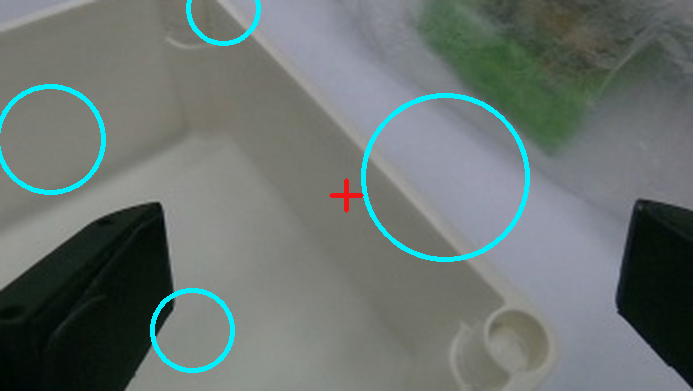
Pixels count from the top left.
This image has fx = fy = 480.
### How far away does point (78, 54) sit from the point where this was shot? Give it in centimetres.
18.2 centimeters

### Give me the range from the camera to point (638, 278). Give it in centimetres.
8.6 centimeters

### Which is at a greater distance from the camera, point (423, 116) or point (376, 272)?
point (423, 116)

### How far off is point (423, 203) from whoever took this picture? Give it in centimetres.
13.9 centimeters

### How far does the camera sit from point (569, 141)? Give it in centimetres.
25.9 centimeters

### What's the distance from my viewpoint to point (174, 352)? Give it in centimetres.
18.9 centimeters

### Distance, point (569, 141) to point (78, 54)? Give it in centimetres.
23.7 centimeters

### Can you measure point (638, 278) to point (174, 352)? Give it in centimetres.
16.5 centimeters

